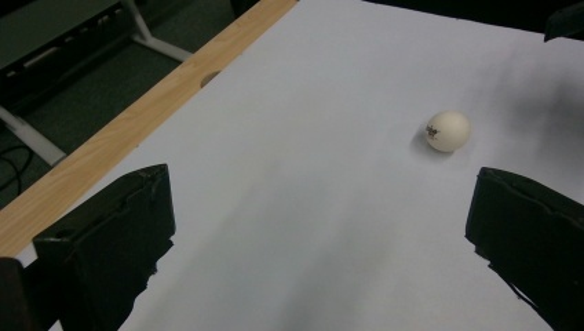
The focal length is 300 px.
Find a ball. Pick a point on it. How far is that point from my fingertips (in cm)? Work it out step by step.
Where the fingertips would meet: at (317, 185), depth ≈ 11.4 cm
Ball: at (446, 130), depth ≈ 27.8 cm
Ahead = object depth − fingertip depth = 27.8 − 11.4 = 16.4 cm
Right of the fingertips ≈ 13.5 cm
Down from the fingertips ≈ -4.1 cm
Distance = √(ahead² + right² + down²) = √(16.4² + 13.5² + (-4.1)²) = 21.6 cm
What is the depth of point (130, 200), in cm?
7.1
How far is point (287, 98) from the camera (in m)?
0.375
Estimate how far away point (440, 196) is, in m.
0.277
